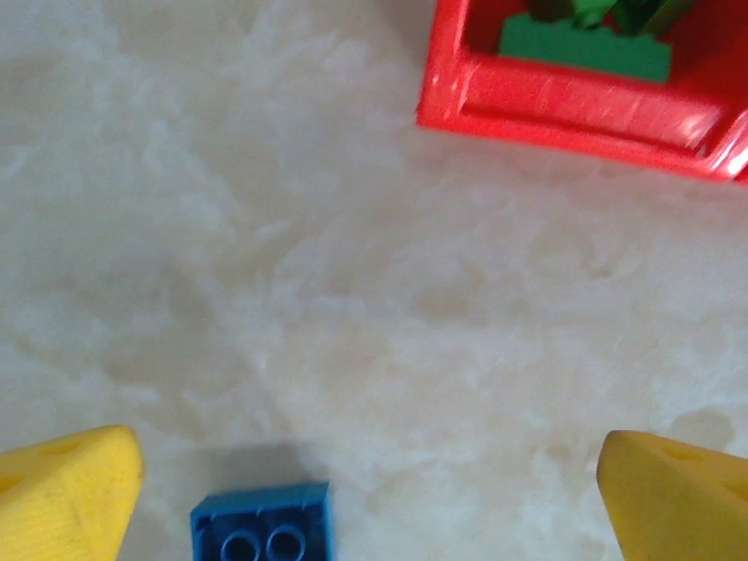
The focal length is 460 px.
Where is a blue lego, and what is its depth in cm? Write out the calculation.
Position in the image: (278, 523)
Edges: (192, 530), (331, 521)
Apparent span = √((331 − 192)² + (530 − 521)²) = 139 px
Physical span ≈ 4.8 cm
Depth = focal length × physical span ÷ apparent span = 460 × 4.8 ÷ 139 = 15.9 cm
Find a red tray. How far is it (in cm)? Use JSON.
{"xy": [684, 125], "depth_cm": 16.0}
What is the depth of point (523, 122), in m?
0.17
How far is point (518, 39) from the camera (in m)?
0.17
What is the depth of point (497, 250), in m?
0.19
